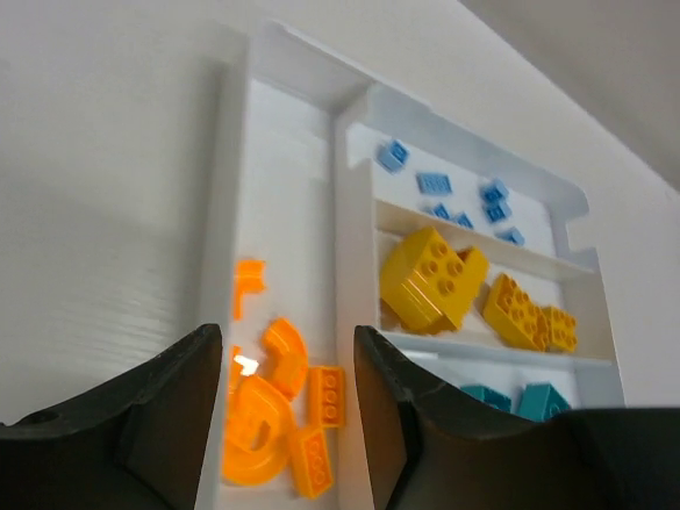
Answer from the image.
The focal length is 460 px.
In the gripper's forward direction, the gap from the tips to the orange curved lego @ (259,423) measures 0.006 metres.
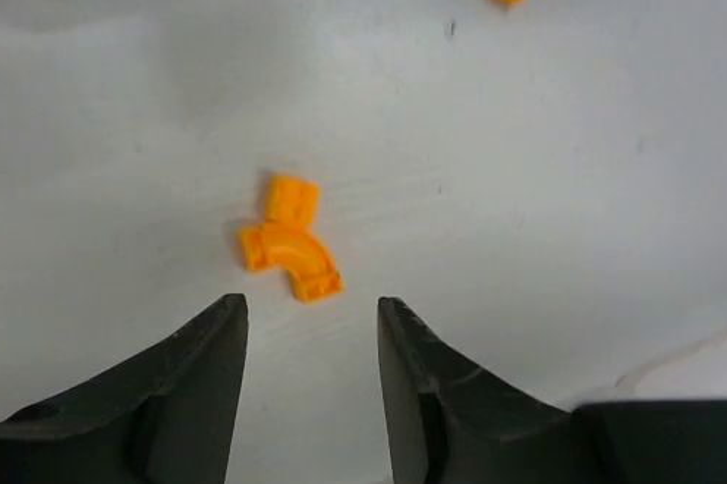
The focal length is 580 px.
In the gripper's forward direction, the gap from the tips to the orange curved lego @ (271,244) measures 0.042 metres.
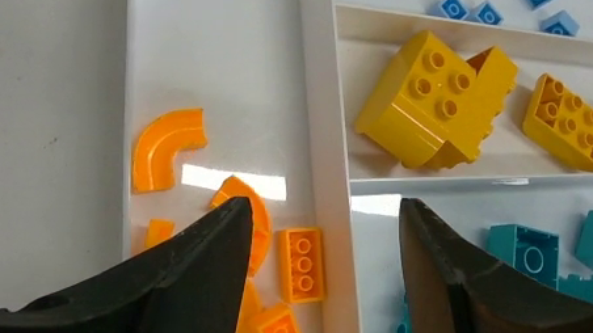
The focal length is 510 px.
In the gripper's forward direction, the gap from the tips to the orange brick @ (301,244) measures 0.030 metres.
